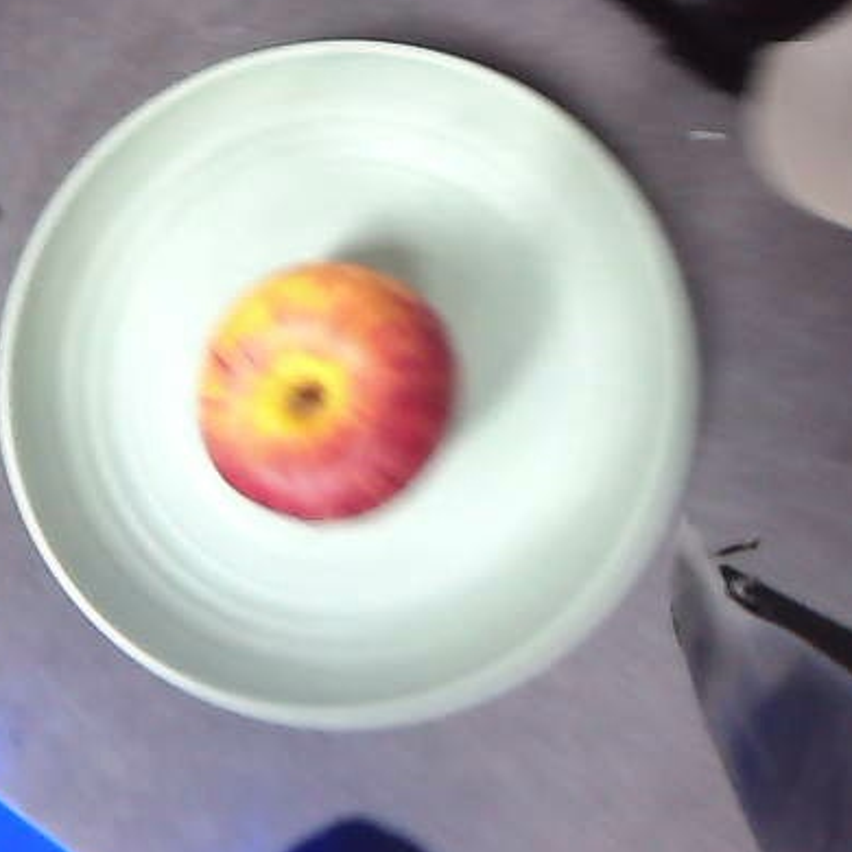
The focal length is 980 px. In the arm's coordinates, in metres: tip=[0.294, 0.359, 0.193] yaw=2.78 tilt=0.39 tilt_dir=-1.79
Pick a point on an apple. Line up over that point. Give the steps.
Apple: pixel (326, 392)
Going straight down, the gripper lands at: (363, 491)
Offset right in the picture ≈ -0.010 m
Offset up in the picture ≈ 0.025 m
Picture right, in the arm's axes = (cos(yaw), sin(yaw)) = (cos(2.78), sin(2.78)) = (-0.935, 0.354)
Picture up, in the arm's axes = (-sin(yaw), cos(yaw)) = (-0.354, -0.935)
Move = offset right · picture right + offset up · picture up = -0.010 · (-0.935, 0.354) + 0.025 · (-0.354, -0.935) = (0.001, -0.027) m
New position = tip + move = (0.294, 0.359) + (0.001, -0.027) = (0.295, 0.332) m
Length of the move = √(0.001² + (-0.027)²) = 0.027 m
Lined up before the move (within 0.02 m)? 0.027 ≥ 0.02, so no
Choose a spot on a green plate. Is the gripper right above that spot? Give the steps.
Green plate: pixel (127, 232)
Going straight down, the gripper lands at: (363, 491)
Offset right in the picture ≈ -0.074 m
Offset up in the picture ≈ 0.074 m
Picture right, in the arm's axes = (cos(yaw), sin(yaw)) = (cos(2.78), sin(2.78)) = (-0.935, 0.354)
Picture up, in the arm's axes = (-sin(yaw), cos(yaw)) = (-0.354, -0.935)
Move = offset right · picture right + offset up · picture up = -0.074 · (-0.935, 0.354) + 0.074 · (-0.354, -0.935) = (0.043, -0.095) m
New position = tip + move = (0.294, 0.359) + (0.043, -0.095) = (0.337, 0.264) m
Length of the move = √(0.043² + (-0.095)²) = 0.104 m
Lined up (within 0.02 m)? 0.104 ≥ 0.02, so no
